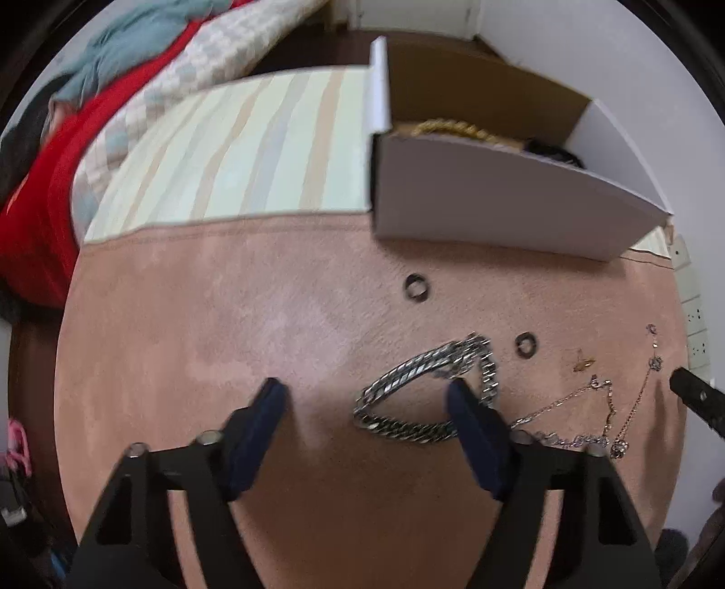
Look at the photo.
the white cardboard box located at (498,199) or the pink blanket located at (226,317) nearer to camera
Answer:
white cardboard box
Estimate, in the real 3D scene, the distance from the point at (311,118) to the pink blanket located at (226,317). In inches, please. Round it. Digits only.
Answer:
7
Tell me how far into the scene the point at (564,269) sits, measured from the camera. In inches, please. Round it. Digits only.
Answer:
6
Please tell me the depth of the point at (256,412) as seen from the camera. In inches, please. Round it. Digits only.
Answer:
3
How far from the camera would you say the point at (330,236) is, in inches? Round it. Digits only.
Answer:
6
